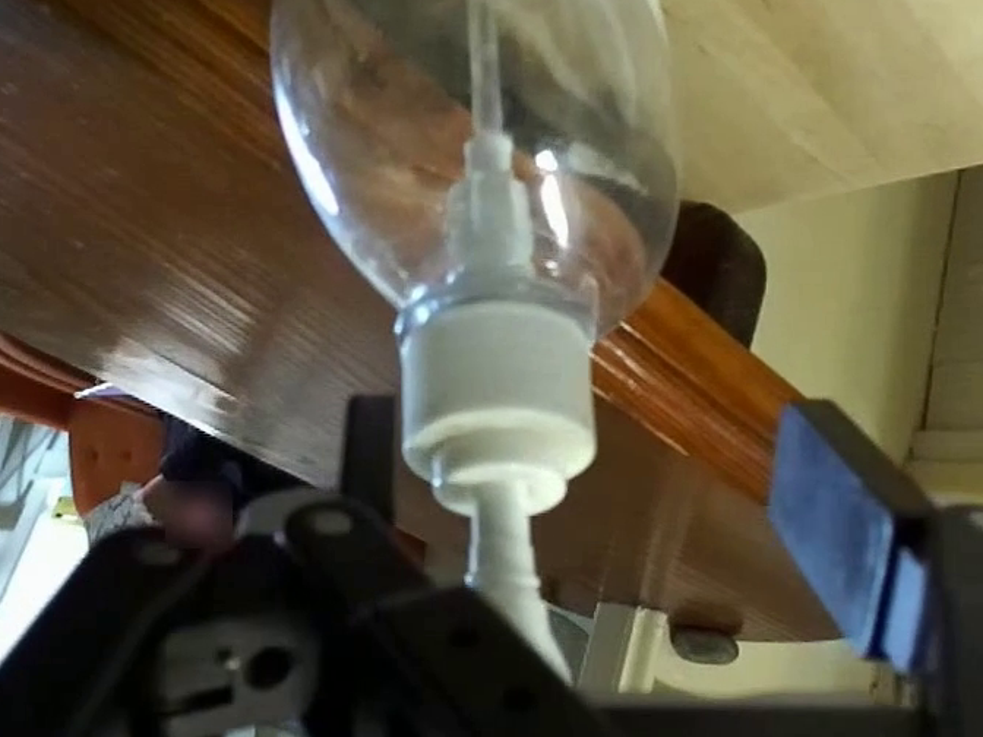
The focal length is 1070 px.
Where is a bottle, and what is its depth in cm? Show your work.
Pixel: (471, 54)
Opposite edges: (344, 250), (671, 227)
Apparent size = √((671 - 344)² + (250 - 227)²) = 328 px
Physical size ≈ 5.8 cm
Distance = focal length · physical size / apparent size = 1070 · 5.8 / 328 = 18.9 cm
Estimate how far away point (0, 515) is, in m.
3.68
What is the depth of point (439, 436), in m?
0.16
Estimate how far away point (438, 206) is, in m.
0.17
